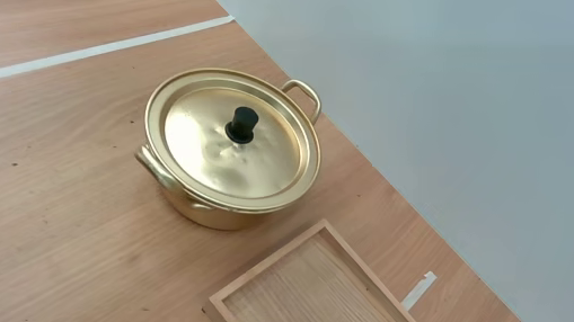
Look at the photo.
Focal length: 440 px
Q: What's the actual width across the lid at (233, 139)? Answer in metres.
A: 0.169 metres
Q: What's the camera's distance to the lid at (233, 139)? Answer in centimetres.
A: 40.3 centimetres
